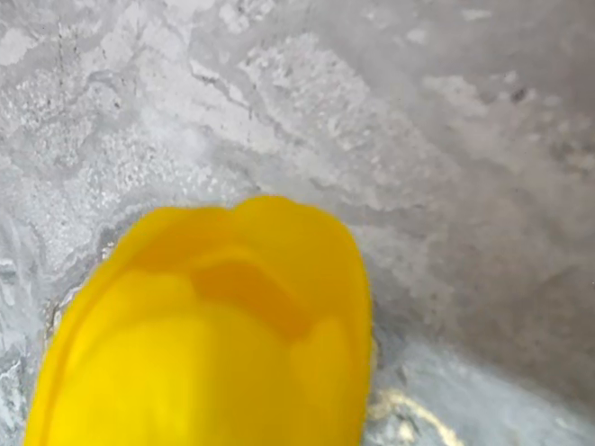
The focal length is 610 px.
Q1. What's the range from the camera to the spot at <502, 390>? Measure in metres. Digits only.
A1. 0.111

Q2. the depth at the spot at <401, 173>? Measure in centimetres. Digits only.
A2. 11.0

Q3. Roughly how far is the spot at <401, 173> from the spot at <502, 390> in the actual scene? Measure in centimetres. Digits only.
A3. 3.7

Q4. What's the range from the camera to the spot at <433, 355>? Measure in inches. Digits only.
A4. 4.5

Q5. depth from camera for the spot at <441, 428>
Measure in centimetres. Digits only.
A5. 11.8

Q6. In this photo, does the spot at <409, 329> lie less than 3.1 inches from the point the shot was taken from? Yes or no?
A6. No

